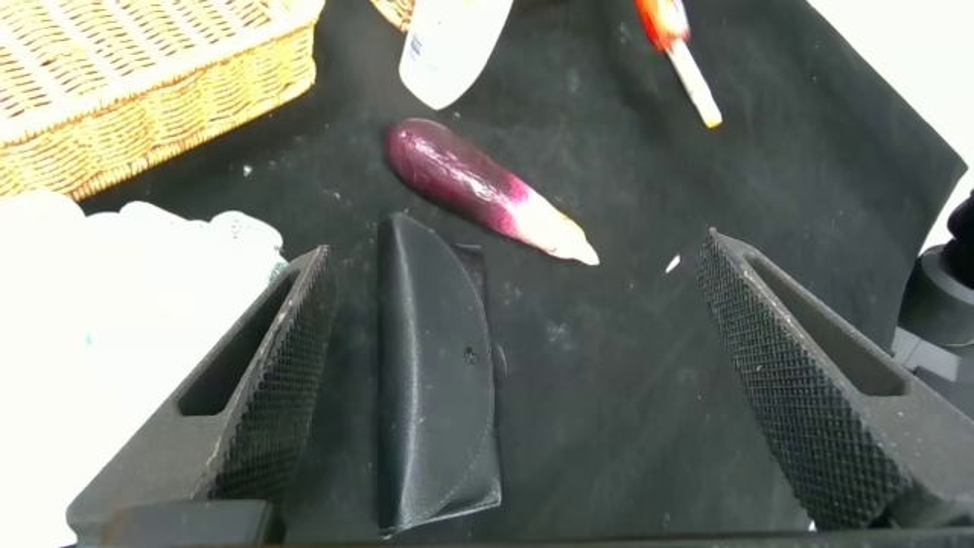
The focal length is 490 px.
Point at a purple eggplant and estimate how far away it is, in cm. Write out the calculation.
Pixel: (445, 168)
Endpoints: (388, 132), (597, 264)
Apparent size = sqrt((597 - 388)^2 + (264 - 132)^2) = 247 px
True size: about 17.7 cm
Depth = focal length * true size / apparent size = 490 * 17.7 / 247 = 35.1 cm
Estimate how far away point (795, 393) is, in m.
0.084
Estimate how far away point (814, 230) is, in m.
0.465
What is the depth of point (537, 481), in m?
0.295
